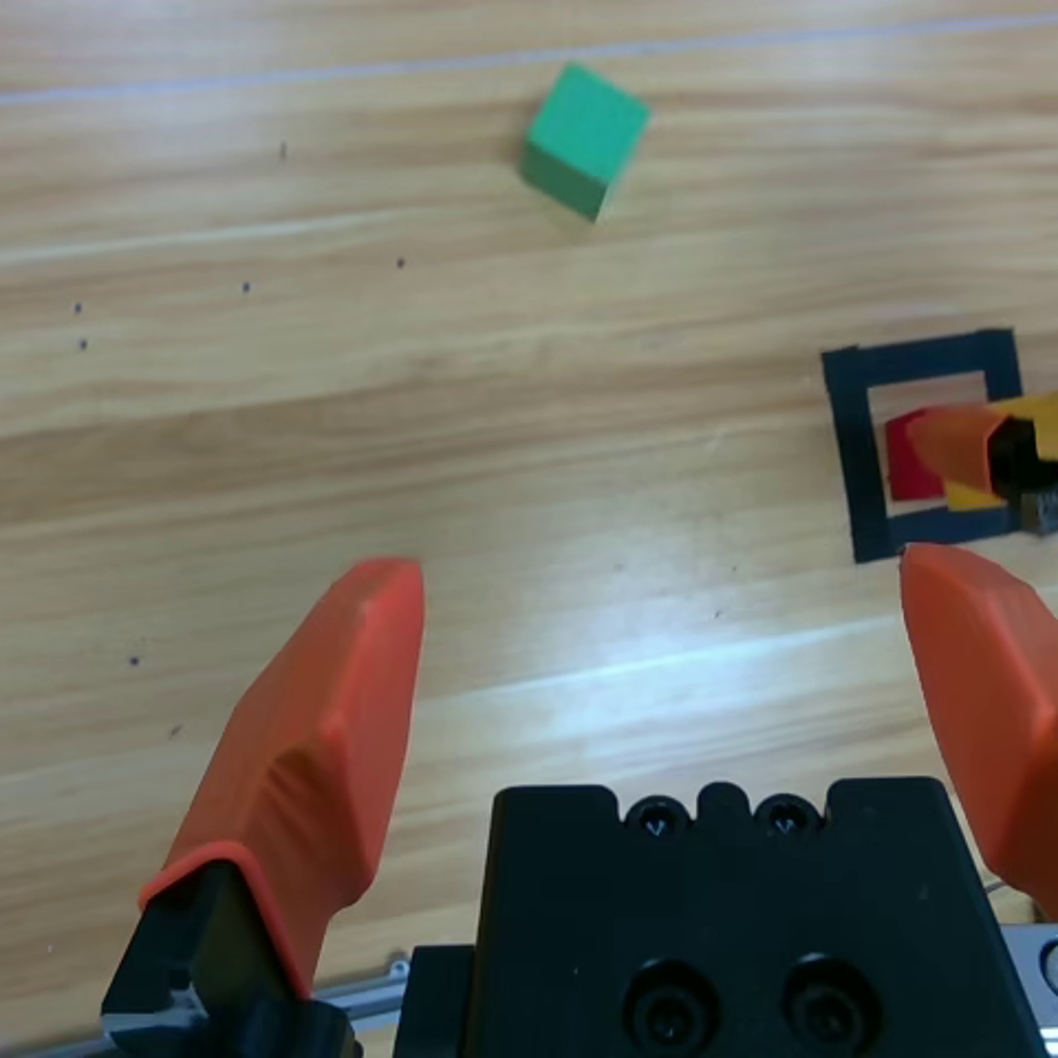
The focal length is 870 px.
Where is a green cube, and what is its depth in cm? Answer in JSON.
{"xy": [585, 133], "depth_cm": 36.1}
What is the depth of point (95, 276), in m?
0.369
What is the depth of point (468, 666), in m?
0.387
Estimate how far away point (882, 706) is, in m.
0.415
